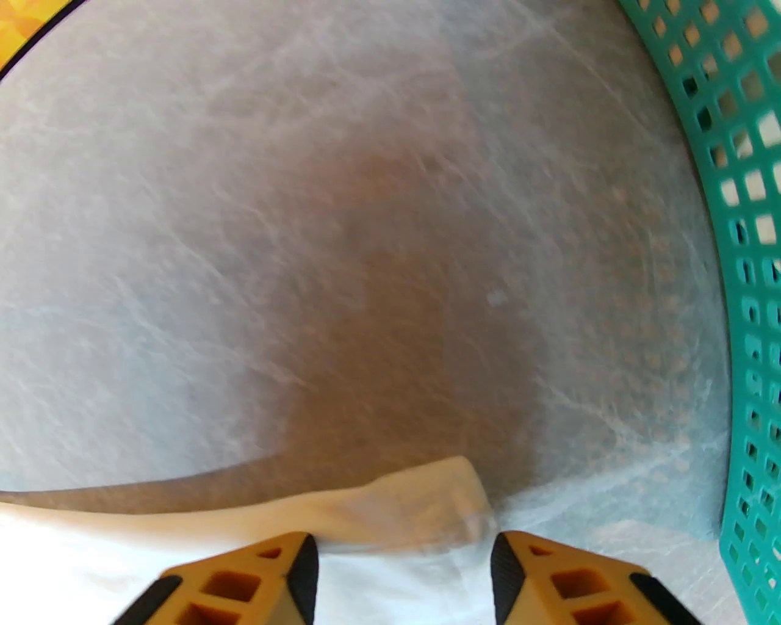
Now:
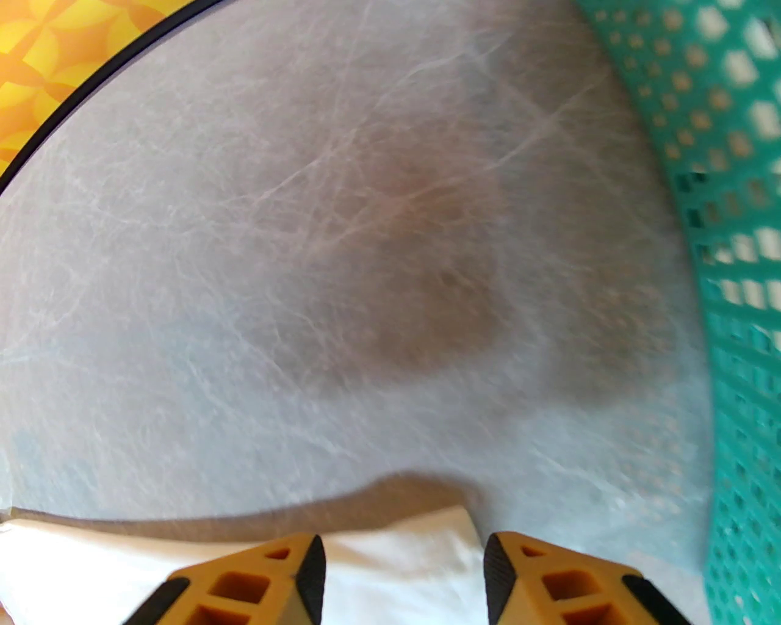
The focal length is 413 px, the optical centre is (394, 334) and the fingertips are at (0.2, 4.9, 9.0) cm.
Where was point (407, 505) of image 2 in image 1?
[379, 451]
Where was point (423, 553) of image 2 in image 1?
[416, 518]
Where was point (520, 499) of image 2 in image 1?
[519, 442]
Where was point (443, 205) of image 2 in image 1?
[426, 89]
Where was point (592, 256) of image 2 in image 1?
[595, 153]
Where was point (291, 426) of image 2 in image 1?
[231, 350]
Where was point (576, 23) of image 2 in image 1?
out of view
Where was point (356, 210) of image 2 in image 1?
[324, 93]
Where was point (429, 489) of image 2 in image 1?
[406, 429]
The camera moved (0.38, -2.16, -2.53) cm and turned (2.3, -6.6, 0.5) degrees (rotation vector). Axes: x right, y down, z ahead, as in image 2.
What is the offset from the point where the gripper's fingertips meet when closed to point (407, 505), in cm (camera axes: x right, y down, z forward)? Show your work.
Same point in image 1: (379, 451)
Lens distortion: too large to triangulate
Depth ≈ 12.5 cm
Right of the camera ≈ 0.4 cm
Down from the camera ≈ 5.5 cm
From the fingertips = (right, down, depth) − fingertips = (0.4, 5.5, 12.5) − (0.2, 4.9, 9.0) = (0.2, 0.6, 3.5) cm
Between the fingers? no
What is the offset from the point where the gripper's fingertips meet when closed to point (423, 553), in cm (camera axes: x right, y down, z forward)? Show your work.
Same point in image 1: (416, 518)
Lens distortion: too large to triangulate
Depth ≈ 12.6 cm
Right of the camera ≈ 1.0 cm
Down from the camera ≈ 7.5 cm
From the fingertips = (right, down, depth) − fingertips = (1.0, 7.5, 12.6) − (0.2, 4.9, 9.0) = (0.8, 2.6, 3.6) cm
Between the fingers? no
